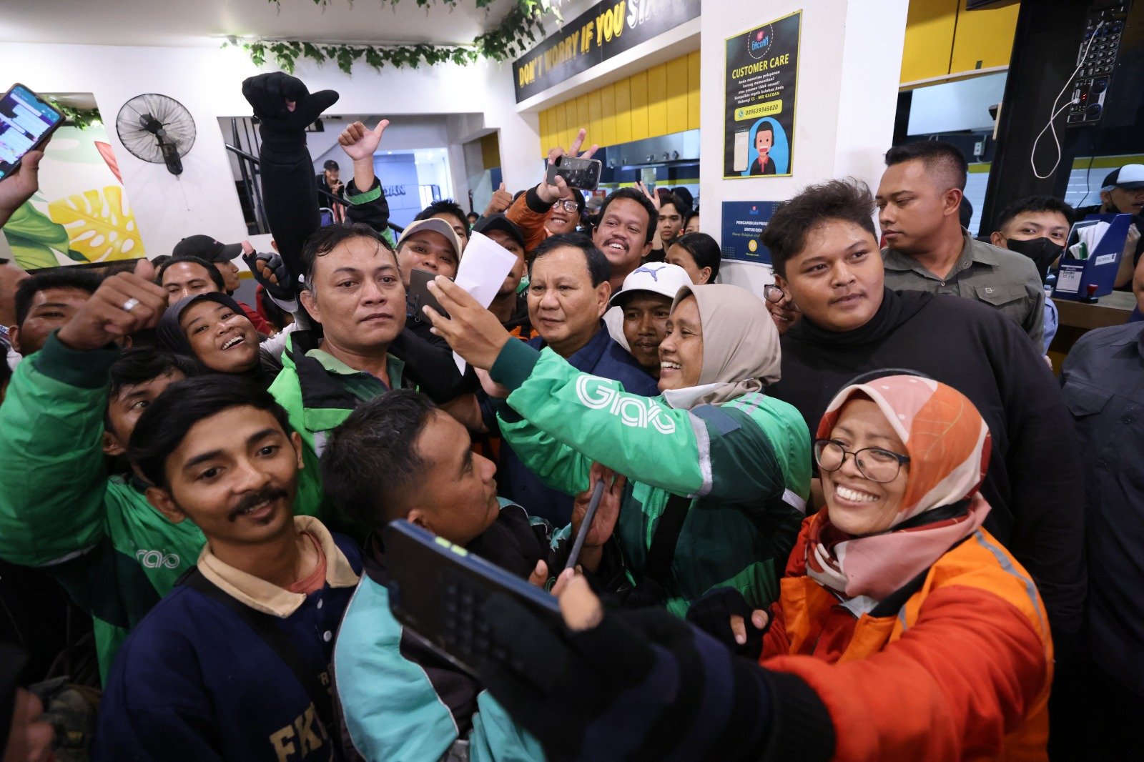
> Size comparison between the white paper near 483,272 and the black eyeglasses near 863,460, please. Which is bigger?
white paper
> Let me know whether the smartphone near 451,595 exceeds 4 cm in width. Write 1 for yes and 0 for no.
1
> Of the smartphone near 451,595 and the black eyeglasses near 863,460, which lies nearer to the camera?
smartphone
